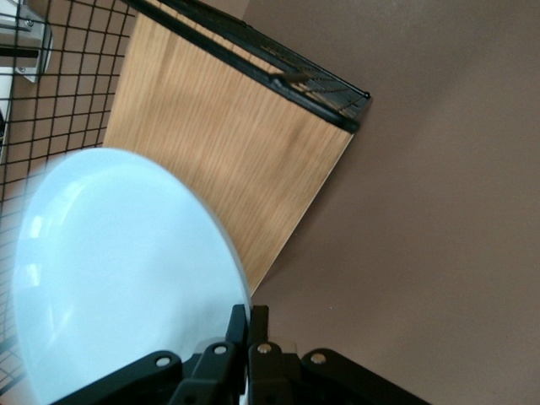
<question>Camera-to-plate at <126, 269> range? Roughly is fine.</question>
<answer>19 centimetres</answer>
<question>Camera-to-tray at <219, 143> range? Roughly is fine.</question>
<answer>21 centimetres</answer>
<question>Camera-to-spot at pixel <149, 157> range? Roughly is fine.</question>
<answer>23 centimetres</answer>
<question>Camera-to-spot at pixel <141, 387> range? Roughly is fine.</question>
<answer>10 centimetres</answer>
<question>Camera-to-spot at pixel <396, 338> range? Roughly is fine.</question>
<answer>40 centimetres</answer>
